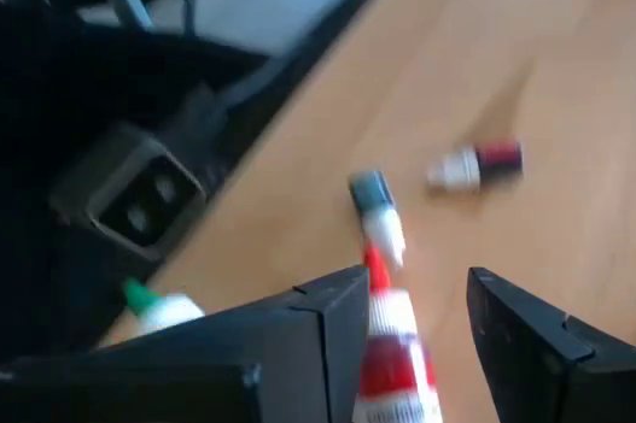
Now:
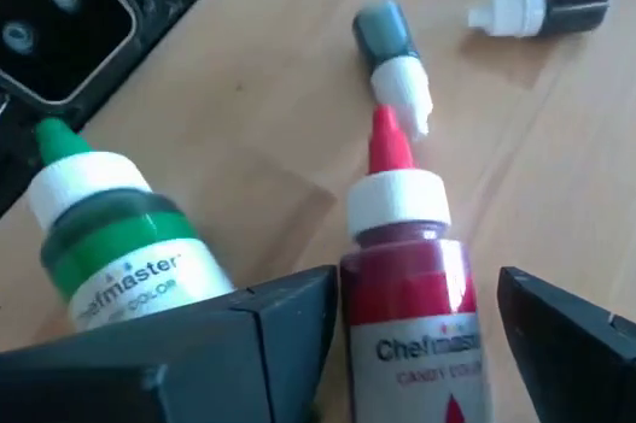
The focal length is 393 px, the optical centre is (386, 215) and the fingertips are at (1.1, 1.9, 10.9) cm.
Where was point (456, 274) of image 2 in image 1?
[421, 365]
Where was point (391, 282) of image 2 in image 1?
[378, 373]
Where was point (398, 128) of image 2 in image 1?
[381, 263]
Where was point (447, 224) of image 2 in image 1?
[414, 333]
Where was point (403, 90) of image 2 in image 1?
[383, 233]
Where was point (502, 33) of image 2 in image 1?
[452, 189]
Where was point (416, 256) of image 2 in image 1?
[395, 356]
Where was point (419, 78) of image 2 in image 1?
[394, 225]
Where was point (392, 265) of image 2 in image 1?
[381, 362]
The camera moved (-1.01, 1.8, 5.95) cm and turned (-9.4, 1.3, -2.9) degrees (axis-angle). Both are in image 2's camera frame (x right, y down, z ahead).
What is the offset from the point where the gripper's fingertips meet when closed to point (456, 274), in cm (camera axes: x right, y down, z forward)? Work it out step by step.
Match in image 1: (421, 365)
Lens distortion: small
Corrected for the turn = (421, 365) rotated by (9.4, -1.3, 2.9) degrees = (405, 296)
Shift in x = 405 − 456 = -51 px
Pixels from centre = 405 − 386 = 19 px
Depth = (focal length × move right − pixels from centre × move ahead) ÷ shift = (393 × (-1.01) − 19 × 5.95) ÷ (-51) = (-396.93 − 113.05) ÷ (-51) = -509.98 ÷ (-51) = 10.0 cm
Right of the camera = (x − centre x) × depth ÷ focal length = (456 − 386) × 10.0 ÷ 393 = 1.8 cm
Down from the camera = (y − centre y) × depth ÷ focal length = (274 − 215) × 10.0 ÷ 393 = 1.5 cm
Offset = (right, down, depth) − fingertips = (1.8, 1.5, 10.0) − (1.1, 1.9, 10.9) = (0.7, -0.4, -0.9) cm
If I closed now, would that point be between the fingertips? yes
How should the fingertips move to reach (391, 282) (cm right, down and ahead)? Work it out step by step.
Match in image 1: (378, 373)
Lens distortion: small
Corrected for the turn = (378, 373) rotated by (9.4, -1.3, 2.9) degrees = (364, 301)
Shift in x = 364 − 391 = -27 px
Pixels from centre = 364 − 386 = -22 px
Depth = (focal length × move right − pixels from centre × move ahead) ÷ shift = (393 × (-1.01) − (-22) × 5.95) ÷ (-27) = (-396.93 − (-130.9)) ÷ (-27) = -266.03 ÷ (-27) = 9.9 cm
Right of the camera = (x − centre x) × depth ÷ focal length = (391 − 386) × 9.9 ÷ 393 = 0.1 cm
Down from the camera = (y − centre y) × depth ÷ focal length = (282 − 215) × 9.9 ÷ 393 = 1.7 cm
Offset = (right, down, depth) − fingertips = (0.1, 1.7, 9.9) − (1.1, 1.9, 10.9) = (-1.0, -0.2, -1.0) cm
If I closed now, would that point be between the fingertips? yes
